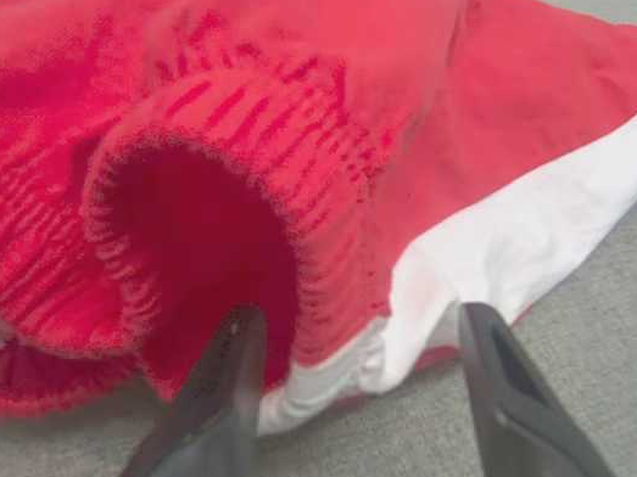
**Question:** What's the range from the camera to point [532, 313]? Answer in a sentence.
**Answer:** Measured from the camera, point [532, 313] is 17.6 cm away.

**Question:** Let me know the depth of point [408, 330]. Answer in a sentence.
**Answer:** From where the picture was taken, point [408, 330] is about 13.3 cm away.

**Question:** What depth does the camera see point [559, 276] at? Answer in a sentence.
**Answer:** Point [559, 276] lies at roughly 17.9 cm from the camera.

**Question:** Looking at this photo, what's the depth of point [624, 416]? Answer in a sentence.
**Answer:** Looking through the camera, point [624, 416] is about 16.1 cm away.

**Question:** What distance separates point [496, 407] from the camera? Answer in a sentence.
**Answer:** From where the picture was taken, point [496, 407] is about 8.0 cm away.

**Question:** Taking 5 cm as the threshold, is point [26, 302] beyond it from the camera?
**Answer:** yes

